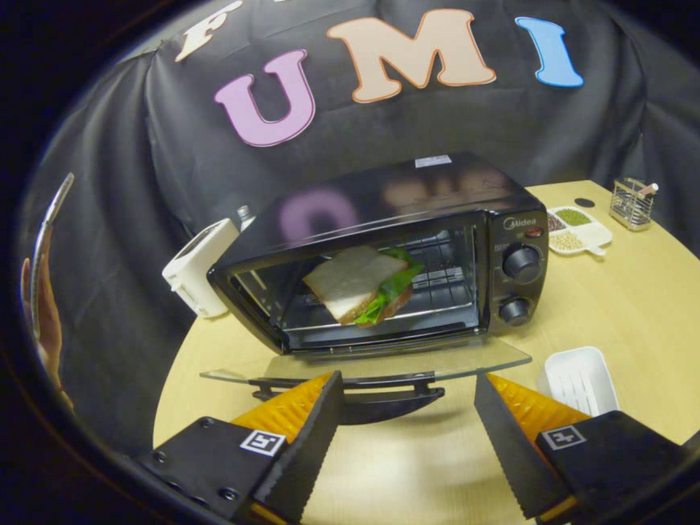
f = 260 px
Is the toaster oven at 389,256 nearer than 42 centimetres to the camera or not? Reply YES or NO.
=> YES.
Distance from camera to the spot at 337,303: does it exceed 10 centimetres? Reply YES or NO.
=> YES.
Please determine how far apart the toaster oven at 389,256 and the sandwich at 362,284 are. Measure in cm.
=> 5.6 centimetres.
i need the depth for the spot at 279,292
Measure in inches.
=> 13.7 inches.
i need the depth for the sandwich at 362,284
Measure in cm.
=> 29.2 centimetres.
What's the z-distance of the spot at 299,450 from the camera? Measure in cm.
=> 6.8 centimetres.
